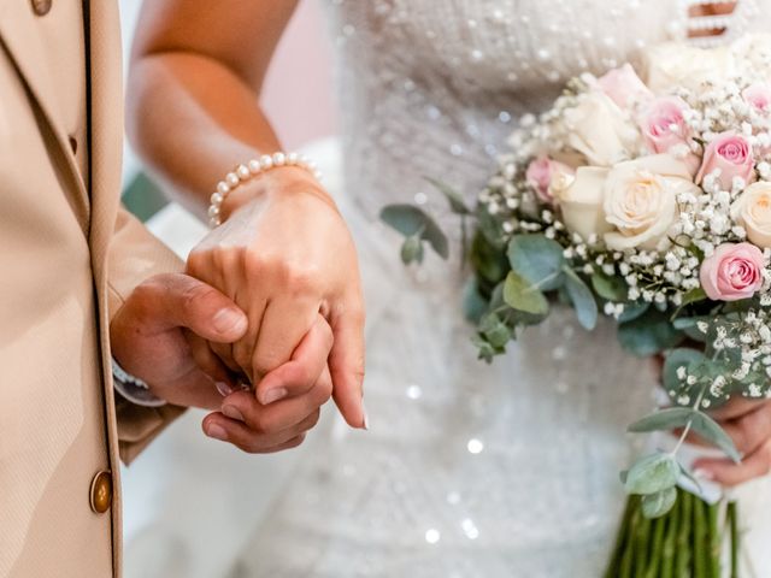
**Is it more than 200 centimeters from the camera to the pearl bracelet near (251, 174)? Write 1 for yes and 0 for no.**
0

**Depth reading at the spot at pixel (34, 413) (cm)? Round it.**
85 centimeters.

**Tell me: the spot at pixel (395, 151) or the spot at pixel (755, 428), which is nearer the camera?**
The spot at pixel (755, 428).

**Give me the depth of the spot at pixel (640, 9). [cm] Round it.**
111 centimeters.

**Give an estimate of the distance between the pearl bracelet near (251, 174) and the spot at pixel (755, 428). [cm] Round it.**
35 centimeters.

